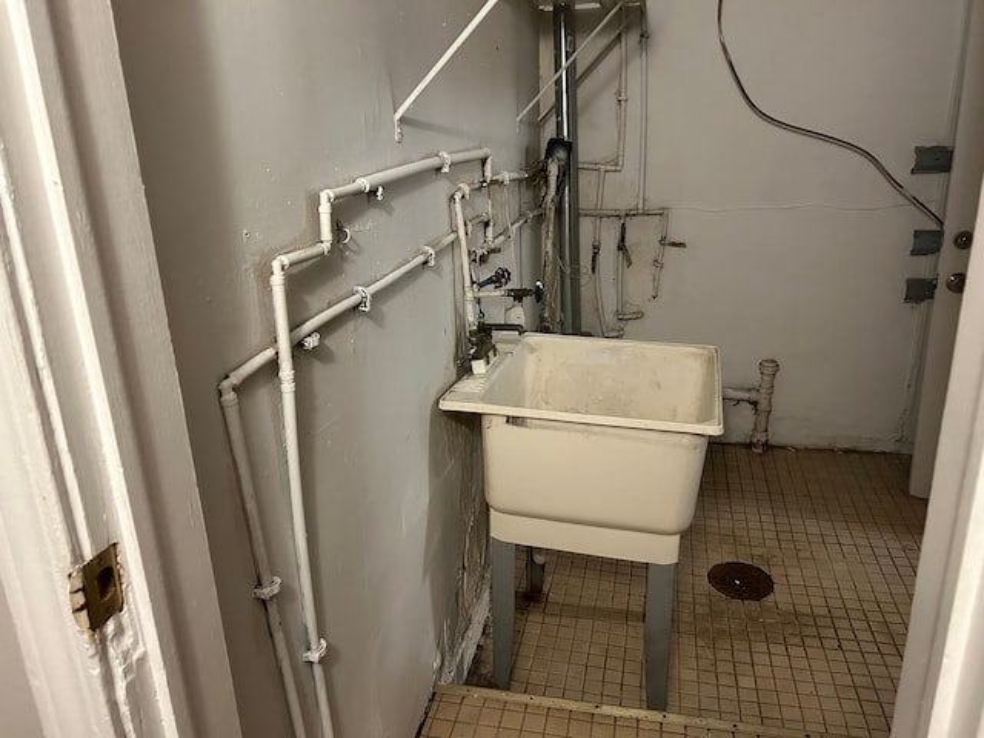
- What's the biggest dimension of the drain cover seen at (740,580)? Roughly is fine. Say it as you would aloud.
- Twenty centimetres.
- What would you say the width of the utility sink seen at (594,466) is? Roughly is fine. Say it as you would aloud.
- Fifty-one centimetres.
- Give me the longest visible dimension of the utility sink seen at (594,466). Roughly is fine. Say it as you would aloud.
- Eighty-six centimetres.
